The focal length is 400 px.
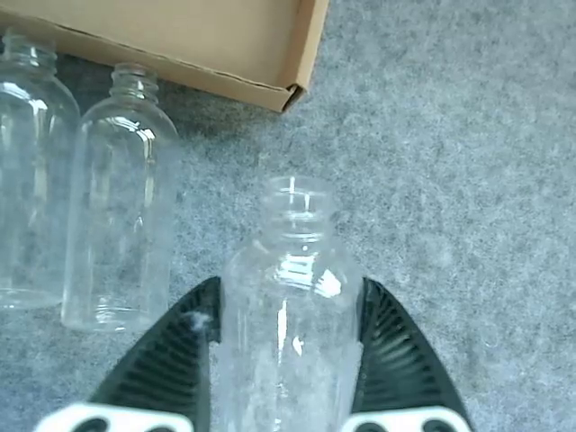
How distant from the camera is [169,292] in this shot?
196mm

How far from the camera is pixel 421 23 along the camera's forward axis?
22.6cm

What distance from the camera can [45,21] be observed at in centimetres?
15.1

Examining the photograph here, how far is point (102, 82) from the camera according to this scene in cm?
19.1

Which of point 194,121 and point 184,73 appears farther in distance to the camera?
point 194,121

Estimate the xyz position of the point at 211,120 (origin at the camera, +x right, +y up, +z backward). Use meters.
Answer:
(-0.043, 0.048, -0.201)

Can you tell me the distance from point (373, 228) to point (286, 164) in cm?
5.8

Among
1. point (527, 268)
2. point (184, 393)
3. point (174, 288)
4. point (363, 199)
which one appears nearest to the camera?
point (184, 393)

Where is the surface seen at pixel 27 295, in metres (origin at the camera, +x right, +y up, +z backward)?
(-0.122, -0.036, -0.183)

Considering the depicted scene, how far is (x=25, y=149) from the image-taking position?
184 millimetres

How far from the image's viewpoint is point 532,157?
0.240 m

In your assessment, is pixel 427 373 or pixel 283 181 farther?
pixel 283 181

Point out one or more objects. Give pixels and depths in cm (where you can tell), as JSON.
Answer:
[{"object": "grey table", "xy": [449, 135], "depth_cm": 22.8}, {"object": "clear bottle", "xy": [292, 289]}, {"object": "cardboard box", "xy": [226, 45], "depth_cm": 20.2}]

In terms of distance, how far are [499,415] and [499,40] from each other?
216mm

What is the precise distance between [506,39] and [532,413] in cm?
22.0

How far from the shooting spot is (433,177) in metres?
0.226

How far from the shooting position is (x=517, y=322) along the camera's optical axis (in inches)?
9.25

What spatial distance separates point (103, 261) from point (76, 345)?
0.040 meters
